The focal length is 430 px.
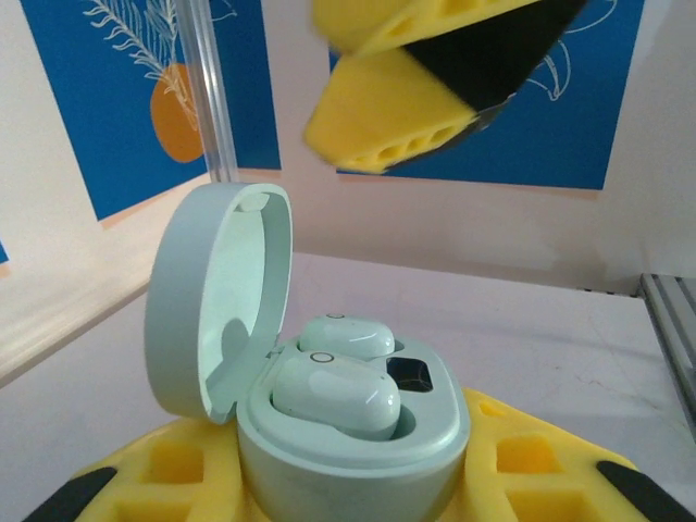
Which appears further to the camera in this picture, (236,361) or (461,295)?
(461,295)

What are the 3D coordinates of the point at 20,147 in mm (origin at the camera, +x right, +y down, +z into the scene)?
(-389, -134, 500)

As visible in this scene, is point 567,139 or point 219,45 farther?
point 219,45

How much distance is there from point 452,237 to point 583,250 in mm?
200

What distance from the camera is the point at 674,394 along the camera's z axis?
0.429m

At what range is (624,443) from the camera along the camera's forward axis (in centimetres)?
38.1

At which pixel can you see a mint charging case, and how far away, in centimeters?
(348, 434), 6.3 centimeters

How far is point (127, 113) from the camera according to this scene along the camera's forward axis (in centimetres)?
63.1

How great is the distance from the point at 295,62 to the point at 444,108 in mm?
621

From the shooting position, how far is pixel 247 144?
0.799 meters

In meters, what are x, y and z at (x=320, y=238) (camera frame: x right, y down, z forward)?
(-0.055, -0.042, 0.829)

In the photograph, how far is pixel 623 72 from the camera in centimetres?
54.2

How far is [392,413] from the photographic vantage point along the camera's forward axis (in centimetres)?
6.5

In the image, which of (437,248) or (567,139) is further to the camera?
(437,248)

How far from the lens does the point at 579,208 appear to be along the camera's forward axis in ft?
2.079

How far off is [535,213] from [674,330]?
0.239 meters

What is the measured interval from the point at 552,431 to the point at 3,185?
0.613 metres

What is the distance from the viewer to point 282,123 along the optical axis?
75.3cm
